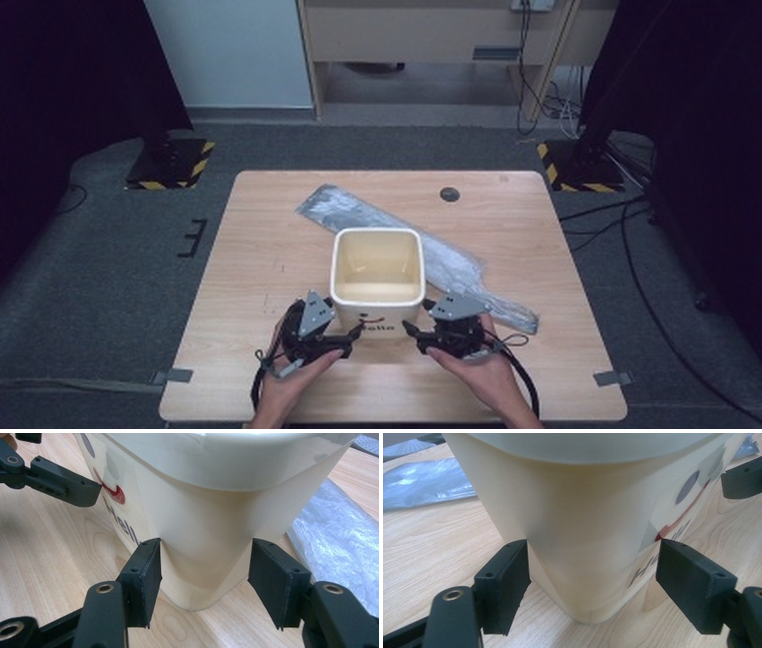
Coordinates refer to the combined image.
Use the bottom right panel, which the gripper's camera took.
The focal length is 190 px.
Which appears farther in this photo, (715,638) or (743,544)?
(743,544)

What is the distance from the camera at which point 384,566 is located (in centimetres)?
19.7

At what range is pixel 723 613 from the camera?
68 mm

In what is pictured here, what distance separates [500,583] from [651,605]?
0.428 ft

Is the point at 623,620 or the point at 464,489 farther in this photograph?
the point at 464,489

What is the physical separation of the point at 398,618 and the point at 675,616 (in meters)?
0.227

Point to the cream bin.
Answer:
(584, 544)

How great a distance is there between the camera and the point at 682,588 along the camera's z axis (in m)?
0.083

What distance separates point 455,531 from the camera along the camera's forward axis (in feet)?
0.736

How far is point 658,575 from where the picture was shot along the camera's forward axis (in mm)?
103

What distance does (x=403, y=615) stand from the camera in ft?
0.533

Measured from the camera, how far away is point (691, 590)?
0.077 m

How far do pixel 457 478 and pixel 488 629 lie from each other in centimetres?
29.6

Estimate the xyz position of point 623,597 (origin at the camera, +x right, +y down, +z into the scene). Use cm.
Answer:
(3.8, 4.2, 14.5)

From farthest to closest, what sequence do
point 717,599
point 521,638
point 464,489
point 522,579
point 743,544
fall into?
point 464,489 → point 743,544 → point 521,638 → point 522,579 → point 717,599

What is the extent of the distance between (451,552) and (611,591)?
175 mm

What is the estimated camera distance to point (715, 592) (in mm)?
68

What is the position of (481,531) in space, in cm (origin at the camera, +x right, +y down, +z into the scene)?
(-10.5, -1.1, 22.2)
